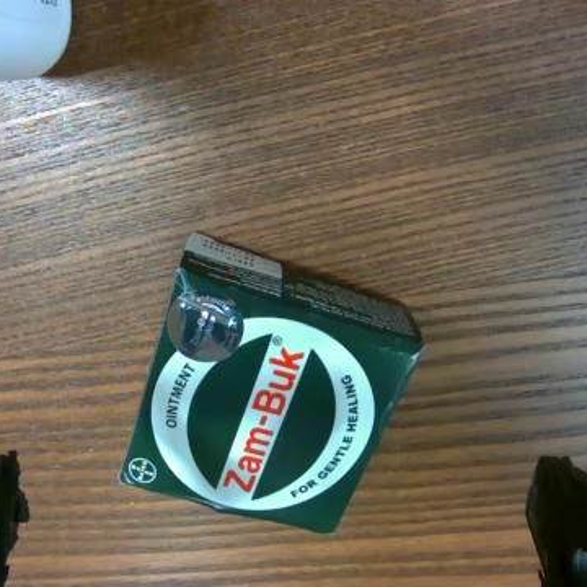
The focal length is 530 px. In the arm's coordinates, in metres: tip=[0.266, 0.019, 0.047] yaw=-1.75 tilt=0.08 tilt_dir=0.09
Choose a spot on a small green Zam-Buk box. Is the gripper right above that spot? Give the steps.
Small green Zam-Buk box: pixel (286, 357)
Spot straight below the gripper: (277, 386)
Gap right in the picture ≈ 0.002 m
Gap up in the picture ≈ 0.007 m
Picture right, in the arm's axes = (cos(yaw), sin(yaw)) = (cos(-1.75), sin(-1.75)) = (-0.178, -0.984)
Picture up, in the arm's axes = (-sin(yaw), cos(yaw)) = (0.984, -0.178)
Move = gap right × picture right + gap up × picture up = 0.002 × (-0.178, -0.984) + 0.007 × (0.984, -0.178) = (0.007, -0.003) m
New position = tip + move = (0.266, 0.019) + (0.007, -0.003) = (0.273, 0.016) m
Length of the move = √(0.007² + (-0.003)²) = 0.008 m
Lined up (within 0.02 m)? 0.008 < 0.02, so yes
